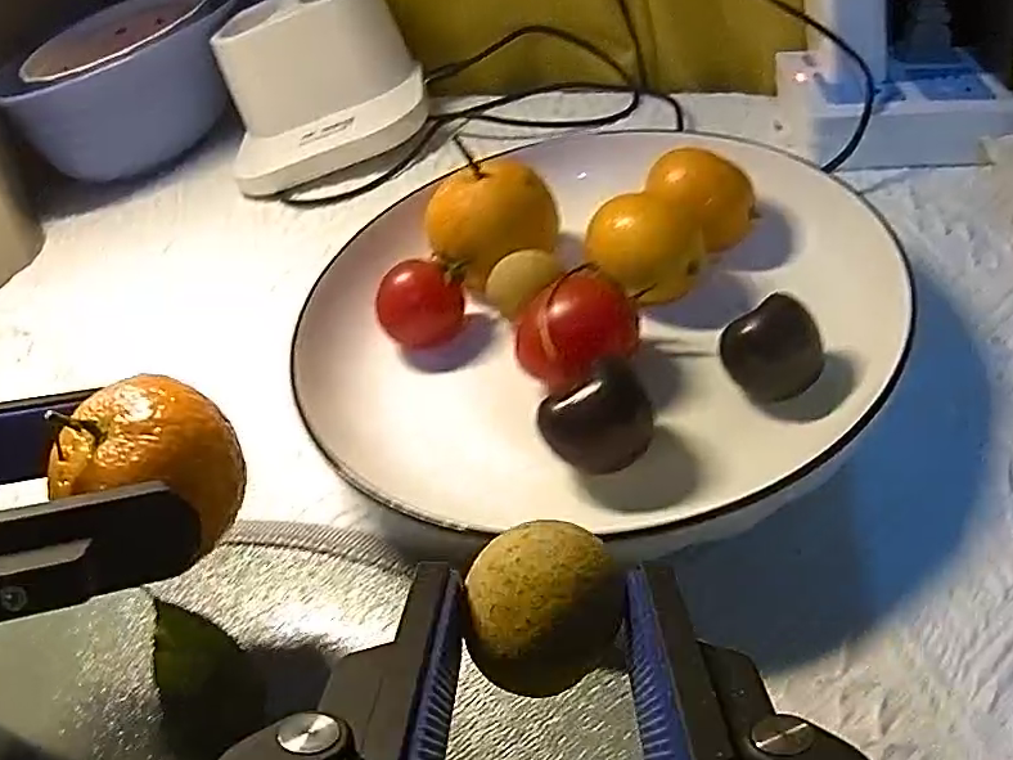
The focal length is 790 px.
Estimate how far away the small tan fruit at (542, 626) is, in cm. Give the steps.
True size ≈ 2.7 cm
Edges: (539, 697), (547, 521)
Size in the image = √((547 - 539)² + (697 - 521)²) = 176 px
Distance from the camera = focal length × true size / size in the image = 790 × 2.7 / 176 = 12.1 cm
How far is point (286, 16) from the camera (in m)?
0.34
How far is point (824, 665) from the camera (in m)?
0.16
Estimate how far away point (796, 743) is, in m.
0.08
